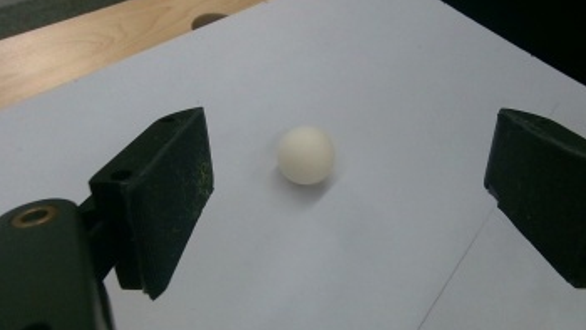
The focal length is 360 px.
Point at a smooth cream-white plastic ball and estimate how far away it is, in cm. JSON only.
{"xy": [305, 149], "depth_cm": 23.4}
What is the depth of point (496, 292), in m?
0.242
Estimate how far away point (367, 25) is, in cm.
40.1
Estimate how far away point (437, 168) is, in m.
0.297
